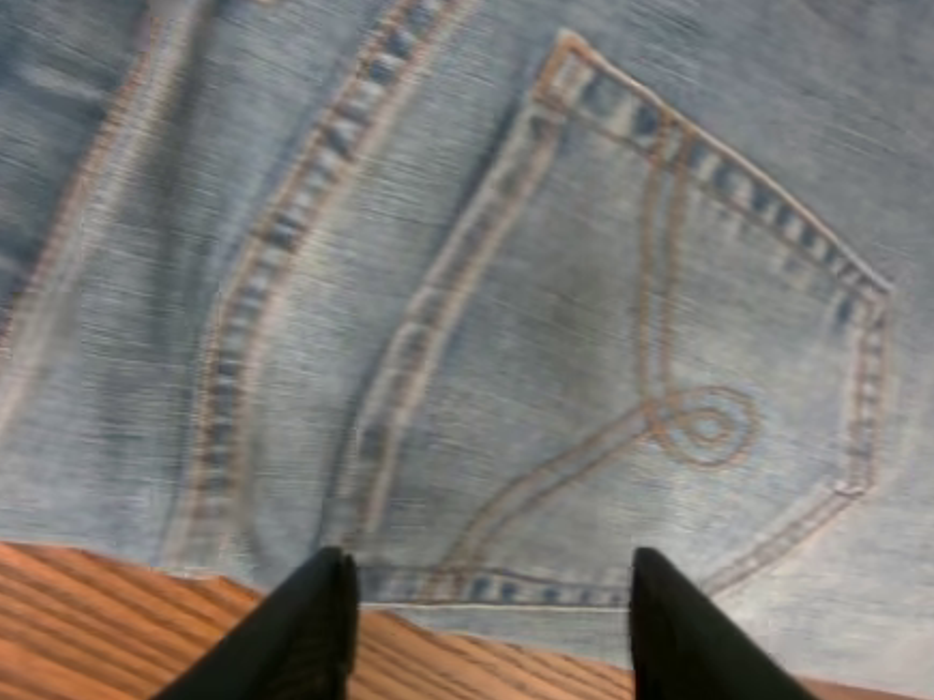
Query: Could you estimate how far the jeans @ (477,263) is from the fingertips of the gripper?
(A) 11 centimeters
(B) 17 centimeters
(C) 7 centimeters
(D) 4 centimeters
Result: (A)
